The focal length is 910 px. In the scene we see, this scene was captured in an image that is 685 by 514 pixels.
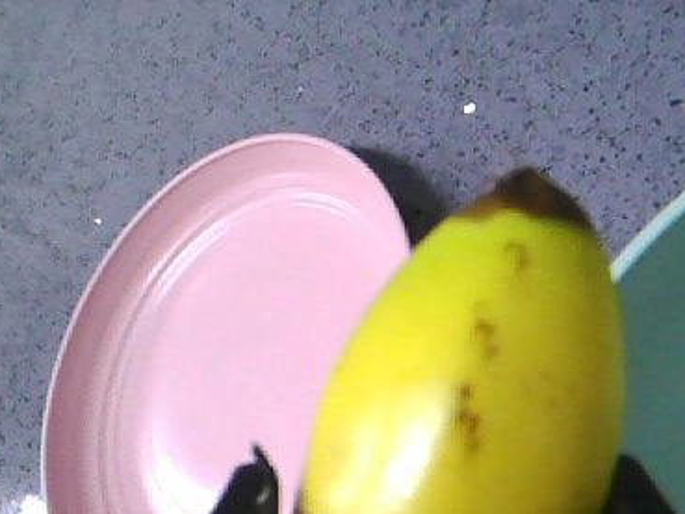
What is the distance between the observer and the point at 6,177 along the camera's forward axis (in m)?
0.593

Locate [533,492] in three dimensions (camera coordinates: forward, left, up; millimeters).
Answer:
(87, -19, -23)

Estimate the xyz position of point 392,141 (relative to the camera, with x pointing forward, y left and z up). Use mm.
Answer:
(383, -21, 48)

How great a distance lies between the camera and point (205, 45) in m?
0.510

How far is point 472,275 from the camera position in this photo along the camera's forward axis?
9.3 centimetres

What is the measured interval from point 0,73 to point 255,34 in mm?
268

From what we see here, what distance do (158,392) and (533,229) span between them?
0.333 m

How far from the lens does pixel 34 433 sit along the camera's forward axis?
45.9cm

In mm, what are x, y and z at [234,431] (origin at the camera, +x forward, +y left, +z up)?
(368, 43, -70)

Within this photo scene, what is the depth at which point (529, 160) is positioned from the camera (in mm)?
333

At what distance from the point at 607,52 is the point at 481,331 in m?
0.268

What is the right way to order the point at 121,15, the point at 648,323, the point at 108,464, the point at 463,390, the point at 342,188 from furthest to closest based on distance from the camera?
the point at 121,15 > the point at 108,464 > the point at 342,188 > the point at 648,323 > the point at 463,390

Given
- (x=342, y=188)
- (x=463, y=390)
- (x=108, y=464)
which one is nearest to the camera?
(x=463, y=390)

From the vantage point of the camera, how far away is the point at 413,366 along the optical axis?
0.090m

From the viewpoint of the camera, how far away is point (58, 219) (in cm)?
53.1

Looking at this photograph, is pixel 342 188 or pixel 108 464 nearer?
pixel 342 188

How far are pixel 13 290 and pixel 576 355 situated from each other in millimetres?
485

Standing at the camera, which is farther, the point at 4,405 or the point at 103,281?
the point at 4,405

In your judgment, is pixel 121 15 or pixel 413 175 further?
pixel 121 15

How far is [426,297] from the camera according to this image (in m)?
0.094

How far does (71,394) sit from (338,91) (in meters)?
0.181

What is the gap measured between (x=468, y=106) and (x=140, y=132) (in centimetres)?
22.2

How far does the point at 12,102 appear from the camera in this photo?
63.2 centimetres
